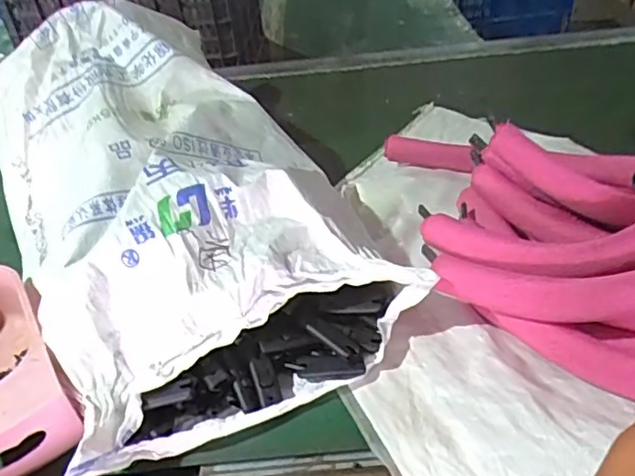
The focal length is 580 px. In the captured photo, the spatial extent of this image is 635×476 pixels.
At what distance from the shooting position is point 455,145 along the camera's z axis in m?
1.063

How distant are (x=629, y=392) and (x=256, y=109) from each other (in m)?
0.659

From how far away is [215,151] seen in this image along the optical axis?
2.745ft

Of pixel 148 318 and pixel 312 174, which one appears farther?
pixel 312 174

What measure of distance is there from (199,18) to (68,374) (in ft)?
3.497

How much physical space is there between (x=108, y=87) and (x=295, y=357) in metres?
0.525

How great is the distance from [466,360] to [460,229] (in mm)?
157

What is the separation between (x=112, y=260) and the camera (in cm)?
64.3

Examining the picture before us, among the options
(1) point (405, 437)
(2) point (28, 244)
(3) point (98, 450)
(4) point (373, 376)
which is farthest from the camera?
(2) point (28, 244)

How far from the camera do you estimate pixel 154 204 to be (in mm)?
678

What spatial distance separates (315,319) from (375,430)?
15.8cm

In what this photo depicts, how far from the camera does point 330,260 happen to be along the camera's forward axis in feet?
2.387

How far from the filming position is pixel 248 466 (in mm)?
606

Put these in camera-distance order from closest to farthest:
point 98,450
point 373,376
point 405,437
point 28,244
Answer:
point 98,450
point 405,437
point 373,376
point 28,244

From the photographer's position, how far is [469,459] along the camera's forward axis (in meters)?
0.581

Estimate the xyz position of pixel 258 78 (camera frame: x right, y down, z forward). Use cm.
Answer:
(-16.0, -43.1, 158.8)

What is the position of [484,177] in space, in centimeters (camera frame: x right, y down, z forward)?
(23.1, -8.4, 81.1)

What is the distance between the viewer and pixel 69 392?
2.045 ft

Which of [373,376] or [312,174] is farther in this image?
[312,174]

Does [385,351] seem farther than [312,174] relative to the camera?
No

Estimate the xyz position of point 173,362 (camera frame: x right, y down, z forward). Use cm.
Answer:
(-15.7, 13.7, 63.8)

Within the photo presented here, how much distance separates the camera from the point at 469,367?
0.678 m

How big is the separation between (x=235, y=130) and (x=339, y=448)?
0.489 m
